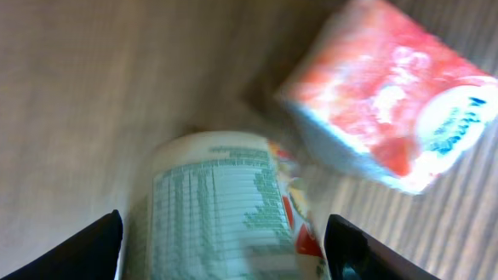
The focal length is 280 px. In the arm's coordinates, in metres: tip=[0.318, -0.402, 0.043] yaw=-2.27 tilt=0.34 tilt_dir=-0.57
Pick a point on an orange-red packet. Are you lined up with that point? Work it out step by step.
Orange-red packet: at (392, 101)
Spot straight below the gripper: (227, 183)
Error right in the picture ≈ 0.069 m
Error up in the picture ≈ 0.044 m
Picture right, in the arm's axes = (cos(yaw), sin(yaw)) = (cos(-2.27), sin(-2.27)) = (-0.644, -0.765)
Picture up, in the arm's axes = (-sin(yaw), cos(yaw)) = (0.765, -0.644)
Move = error right × picture right + error up × picture up = 0.069 × (-0.644, -0.765) + 0.044 × (0.765, -0.644) = (-0.011, -0.081) m
New position = tip + move = (0.318, -0.402) + (-0.011, -0.081) = (0.307, -0.483) m
Length of the move = √((-0.011)² + (-0.081)²) = 0.082 m
Lined up (within 0.02 m)? 0.082 ≥ 0.02, so no
